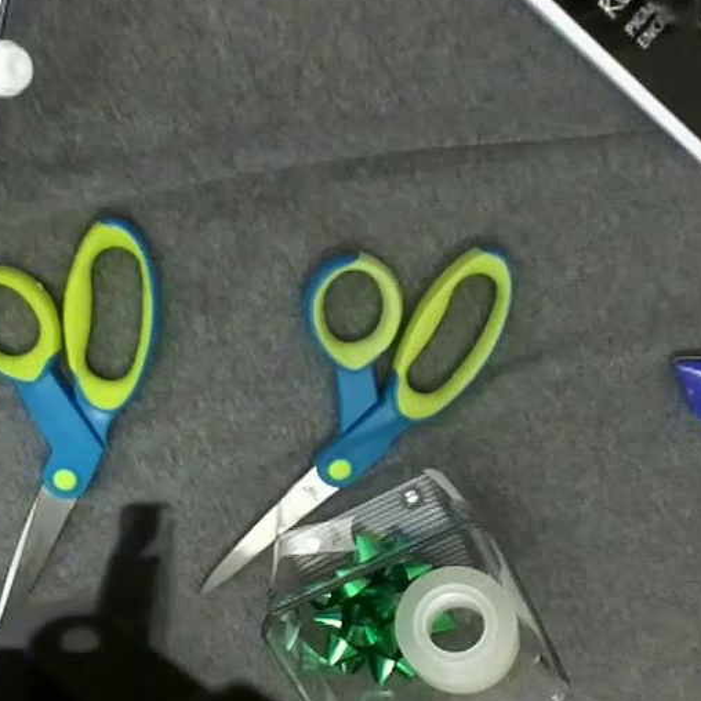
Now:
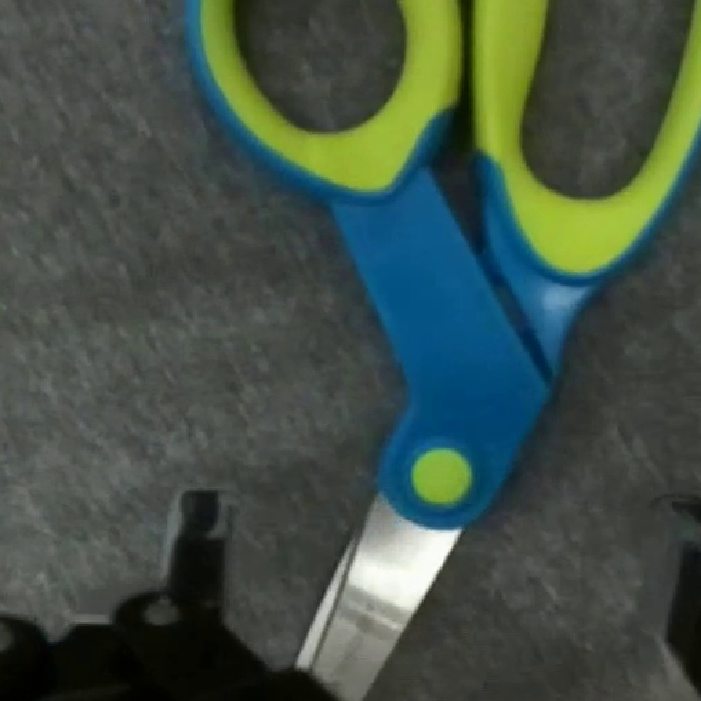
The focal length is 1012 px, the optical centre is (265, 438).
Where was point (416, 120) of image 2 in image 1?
[44, 356]
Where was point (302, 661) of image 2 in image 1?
[19, 551]
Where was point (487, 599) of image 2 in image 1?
[92, 522]
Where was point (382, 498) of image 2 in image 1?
[44, 488]
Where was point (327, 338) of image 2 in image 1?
[20, 425]
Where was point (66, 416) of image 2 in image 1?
out of view
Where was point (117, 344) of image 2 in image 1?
out of view
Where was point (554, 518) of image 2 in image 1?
[114, 491]
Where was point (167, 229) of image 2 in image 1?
out of view
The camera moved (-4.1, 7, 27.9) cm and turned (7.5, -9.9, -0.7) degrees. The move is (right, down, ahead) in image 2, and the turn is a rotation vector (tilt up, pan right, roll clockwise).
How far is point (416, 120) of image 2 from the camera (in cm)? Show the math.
In image 1: (44, 356)
Lens distortion: small
With the camera's turn undone = (44, 356) rotated by (-7.5, 9.9, 0.7) degrees = (223, 488)
Shift in y = 488 − 120 = 368 px
Pixels from centre = 488 − 438 = 50 px
Depth = (focal length × move down − pixels from centre × move ahead) / shift = (1012 × 7 − 50 × 27.9) / 368 = (7084 − 1395) / 368 = 5689 / 368 = 15.5 cm
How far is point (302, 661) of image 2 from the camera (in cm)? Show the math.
In image 1: (19, 551)
Lens distortion: small
With the camera's turn undone = (19, 551) rotated by (-7.5, 9.9, 0.7) degrees = (193, 681)
Shift in x = 193 − 302 = -109 px
Pixels from centre = 193 − 265 = -72 px
Depth = (focal length × move right − pixels from centre × move ahead) / shift = (1012 × (-4.1) − (-72) × 27.9) / (-109) = (-4149.2 − (-2008.8)) / (-109) = -2140.4 / (-109) = 19.6 cm
